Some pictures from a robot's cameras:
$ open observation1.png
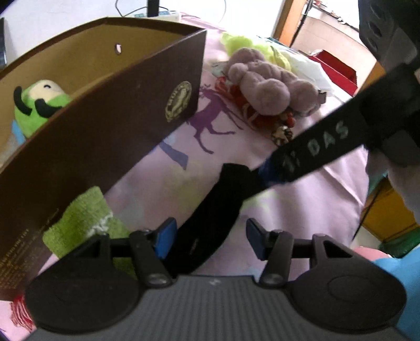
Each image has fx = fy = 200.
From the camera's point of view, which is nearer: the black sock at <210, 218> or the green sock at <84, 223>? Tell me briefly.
It's the green sock.
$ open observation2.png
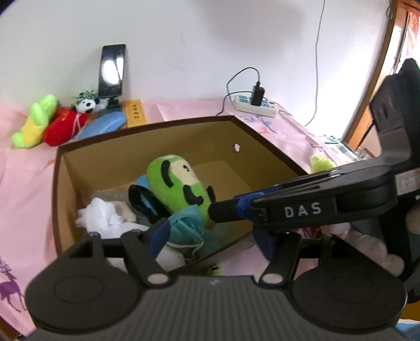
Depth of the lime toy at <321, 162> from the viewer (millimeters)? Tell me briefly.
I'd say 403 millimeters.
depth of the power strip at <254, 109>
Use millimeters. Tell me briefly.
Maybe 669 millimeters.
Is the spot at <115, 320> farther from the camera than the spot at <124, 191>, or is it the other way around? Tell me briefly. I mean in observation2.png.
The spot at <124, 191> is further away.
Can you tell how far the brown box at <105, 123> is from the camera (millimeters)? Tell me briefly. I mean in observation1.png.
It's roughly 108 millimeters from the lens.
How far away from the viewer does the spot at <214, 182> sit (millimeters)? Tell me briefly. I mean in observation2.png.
Estimated at 380 millimeters.
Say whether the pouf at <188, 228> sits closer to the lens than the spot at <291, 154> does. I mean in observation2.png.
Yes
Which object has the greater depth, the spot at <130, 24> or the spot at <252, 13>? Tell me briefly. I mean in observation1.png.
The spot at <252, 13>, it's more distant.
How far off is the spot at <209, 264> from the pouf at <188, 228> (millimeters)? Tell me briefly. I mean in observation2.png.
47 millimeters
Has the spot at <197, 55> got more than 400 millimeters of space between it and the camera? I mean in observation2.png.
Yes
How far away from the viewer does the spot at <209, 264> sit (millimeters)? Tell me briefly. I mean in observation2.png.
Maybe 180 millimeters.
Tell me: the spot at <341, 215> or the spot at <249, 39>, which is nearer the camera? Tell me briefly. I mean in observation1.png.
That's the spot at <341, 215>.
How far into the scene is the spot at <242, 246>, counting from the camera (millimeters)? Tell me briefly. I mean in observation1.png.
158 millimeters.
